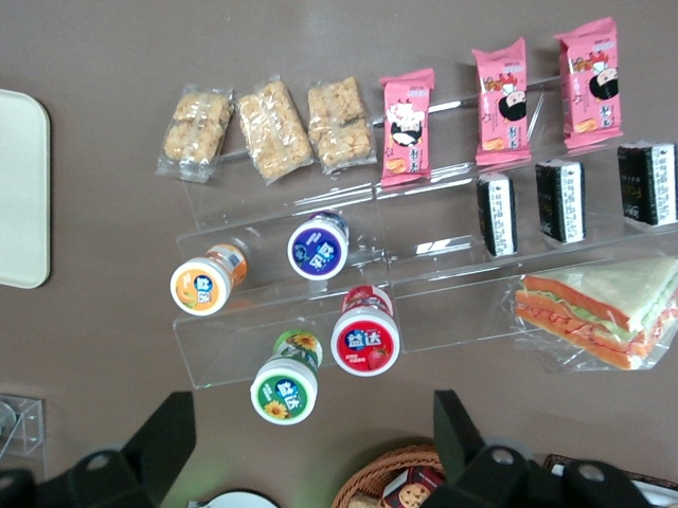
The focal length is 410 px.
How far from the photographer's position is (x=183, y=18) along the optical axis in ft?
1.61

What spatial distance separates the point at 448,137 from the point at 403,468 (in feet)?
1.51

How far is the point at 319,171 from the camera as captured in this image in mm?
521

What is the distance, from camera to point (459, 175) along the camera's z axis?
0.51 m

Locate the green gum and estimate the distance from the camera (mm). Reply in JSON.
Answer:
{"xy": [285, 383], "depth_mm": 338}

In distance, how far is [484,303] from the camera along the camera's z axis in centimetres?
54.2

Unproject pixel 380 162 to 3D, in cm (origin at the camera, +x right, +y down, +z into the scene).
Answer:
(4.6, -11.4, 50.5)

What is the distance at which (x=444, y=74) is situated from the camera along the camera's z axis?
485 mm

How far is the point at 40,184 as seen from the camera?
1.803 feet

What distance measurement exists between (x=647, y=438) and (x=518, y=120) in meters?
0.50

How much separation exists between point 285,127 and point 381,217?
0.538 feet

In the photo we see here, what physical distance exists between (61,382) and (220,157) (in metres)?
0.44

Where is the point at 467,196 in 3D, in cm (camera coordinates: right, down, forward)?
(15.7, -7.4, 51.7)

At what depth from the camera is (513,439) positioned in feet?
1.96

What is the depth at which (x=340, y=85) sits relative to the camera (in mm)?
474

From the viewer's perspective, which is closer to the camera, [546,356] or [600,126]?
[600,126]

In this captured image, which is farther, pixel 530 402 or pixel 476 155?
pixel 530 402

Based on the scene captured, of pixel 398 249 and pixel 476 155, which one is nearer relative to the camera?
pixel 476 155
